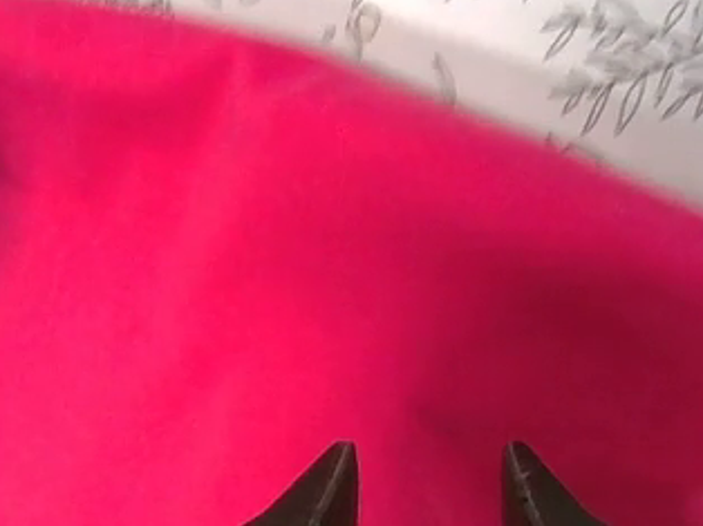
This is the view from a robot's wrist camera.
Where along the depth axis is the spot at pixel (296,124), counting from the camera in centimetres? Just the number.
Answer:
16.9
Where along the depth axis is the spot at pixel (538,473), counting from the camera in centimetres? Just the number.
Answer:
12.3
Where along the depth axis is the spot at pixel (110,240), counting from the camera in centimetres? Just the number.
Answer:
20.5
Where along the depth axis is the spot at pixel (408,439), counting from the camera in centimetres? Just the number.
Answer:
17.2
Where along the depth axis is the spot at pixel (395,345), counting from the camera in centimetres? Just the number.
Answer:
17.0
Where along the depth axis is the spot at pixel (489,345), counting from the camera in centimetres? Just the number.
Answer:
16.0
